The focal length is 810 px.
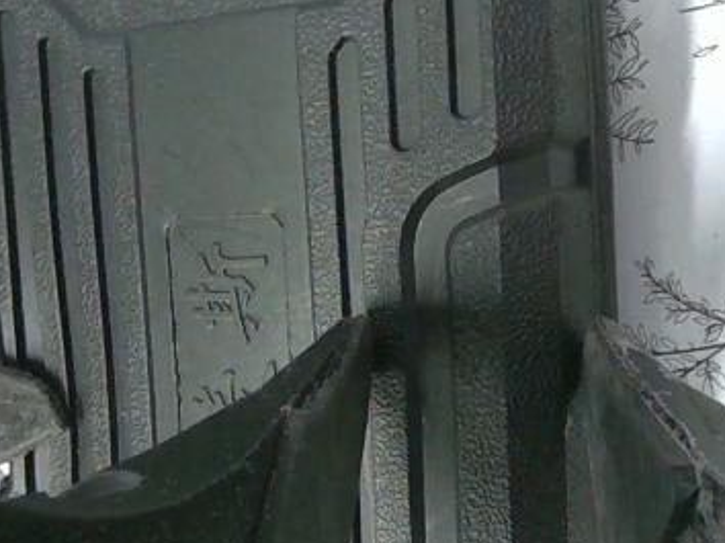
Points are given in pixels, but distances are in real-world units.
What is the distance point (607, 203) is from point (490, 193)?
3.7cm

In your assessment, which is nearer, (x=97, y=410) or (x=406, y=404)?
(x=406, y=404)

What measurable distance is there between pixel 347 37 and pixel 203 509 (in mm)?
99

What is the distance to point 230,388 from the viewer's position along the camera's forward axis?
0.173 meters

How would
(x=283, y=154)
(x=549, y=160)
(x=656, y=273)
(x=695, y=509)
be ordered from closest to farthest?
(x=695, y=509) < (x=549, y=160) < (x=283, y=154) < (x=656, y=273)

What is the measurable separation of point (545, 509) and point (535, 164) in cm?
6.0

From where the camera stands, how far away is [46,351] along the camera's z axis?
0.196m

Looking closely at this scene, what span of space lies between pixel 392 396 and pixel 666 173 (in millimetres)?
83

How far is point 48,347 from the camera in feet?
0.642

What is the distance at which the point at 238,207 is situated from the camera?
166mm

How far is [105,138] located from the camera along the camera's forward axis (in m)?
0.182

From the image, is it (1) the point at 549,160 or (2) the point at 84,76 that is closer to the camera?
(1) the point at 549,160

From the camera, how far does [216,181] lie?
168 millimetres

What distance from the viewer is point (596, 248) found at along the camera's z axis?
0.489 ft

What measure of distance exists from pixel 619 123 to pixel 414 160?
69 millimetres

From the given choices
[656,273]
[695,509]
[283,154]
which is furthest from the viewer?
[656,273]

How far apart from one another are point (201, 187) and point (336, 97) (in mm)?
38

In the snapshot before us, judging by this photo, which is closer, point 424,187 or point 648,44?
point 424,187

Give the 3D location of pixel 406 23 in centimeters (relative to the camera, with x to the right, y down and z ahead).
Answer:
(0.8, -4.3, 13.8)

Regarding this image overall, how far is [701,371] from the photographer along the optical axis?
17.4 centimetres

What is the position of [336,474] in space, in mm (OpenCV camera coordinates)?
(-3, 27, 110)

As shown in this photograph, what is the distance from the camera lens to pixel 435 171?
0.453 feet

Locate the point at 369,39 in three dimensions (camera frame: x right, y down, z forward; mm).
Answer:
(1, -41, 143)
